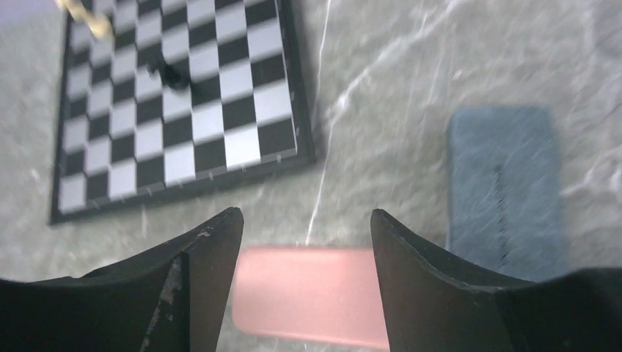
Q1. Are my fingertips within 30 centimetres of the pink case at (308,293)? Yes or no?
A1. Yes.

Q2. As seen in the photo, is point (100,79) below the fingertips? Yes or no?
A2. No.

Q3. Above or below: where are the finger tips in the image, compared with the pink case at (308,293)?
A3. Above.

